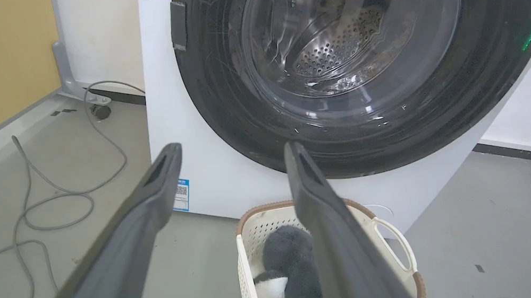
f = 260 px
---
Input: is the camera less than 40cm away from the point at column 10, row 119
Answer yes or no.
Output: no
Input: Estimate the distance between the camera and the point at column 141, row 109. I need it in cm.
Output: 101.1cm
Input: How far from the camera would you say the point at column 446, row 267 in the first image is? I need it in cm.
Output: 68.3cm
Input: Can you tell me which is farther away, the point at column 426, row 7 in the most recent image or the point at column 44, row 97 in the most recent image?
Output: the point at column 44, row 97 in the most recent image
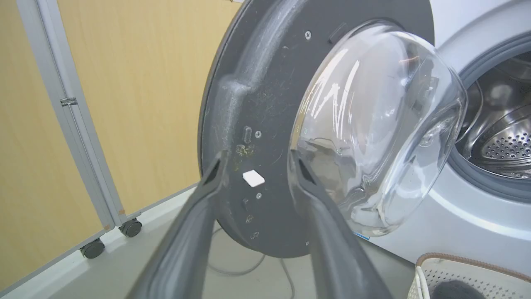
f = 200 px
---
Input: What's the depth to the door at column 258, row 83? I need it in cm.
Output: 18.9cm
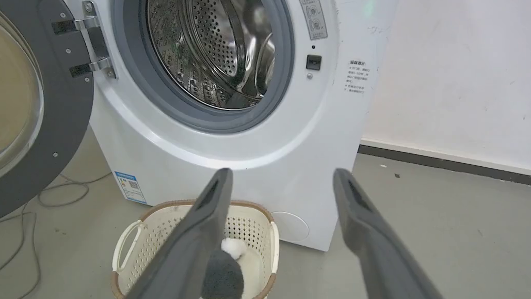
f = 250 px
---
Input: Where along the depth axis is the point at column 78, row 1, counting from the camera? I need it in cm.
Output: 46.4cm
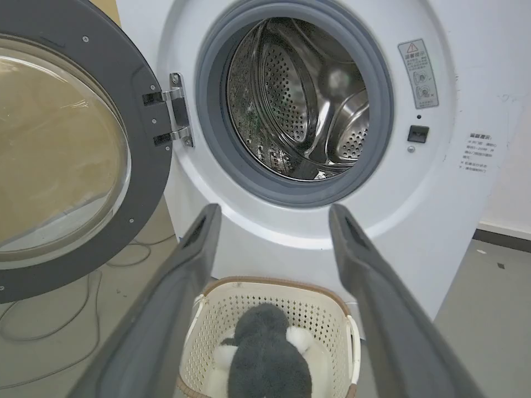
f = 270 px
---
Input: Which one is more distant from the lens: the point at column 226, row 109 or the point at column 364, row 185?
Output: the point at column 226, row 109
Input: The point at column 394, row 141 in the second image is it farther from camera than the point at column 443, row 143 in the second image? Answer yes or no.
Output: no
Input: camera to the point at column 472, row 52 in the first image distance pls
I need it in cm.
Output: 37.7cm
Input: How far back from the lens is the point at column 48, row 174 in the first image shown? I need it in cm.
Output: 67.9cm
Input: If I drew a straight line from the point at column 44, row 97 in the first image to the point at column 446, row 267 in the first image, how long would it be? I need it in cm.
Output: 132.1cm
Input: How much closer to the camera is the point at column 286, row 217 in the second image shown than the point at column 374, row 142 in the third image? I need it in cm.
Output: 68.3cm
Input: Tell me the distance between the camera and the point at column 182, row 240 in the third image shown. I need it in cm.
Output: 7.6cm
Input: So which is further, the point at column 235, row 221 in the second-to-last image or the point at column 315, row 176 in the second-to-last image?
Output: the point at column 235, row 221 in the second-to-last image
